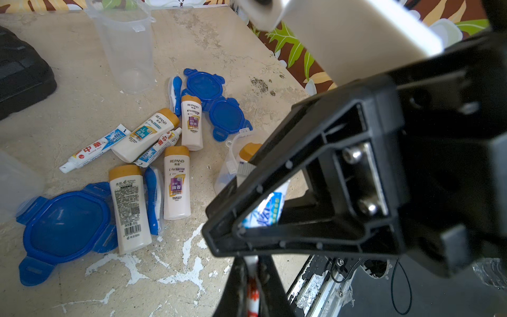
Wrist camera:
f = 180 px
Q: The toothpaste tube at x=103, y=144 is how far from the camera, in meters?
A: 0.290 m.
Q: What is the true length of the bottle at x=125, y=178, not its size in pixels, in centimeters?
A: 11.9 cm.
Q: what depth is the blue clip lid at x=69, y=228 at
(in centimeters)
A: 23.4 cm.
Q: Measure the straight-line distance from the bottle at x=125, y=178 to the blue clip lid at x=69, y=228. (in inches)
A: 3.3 in.
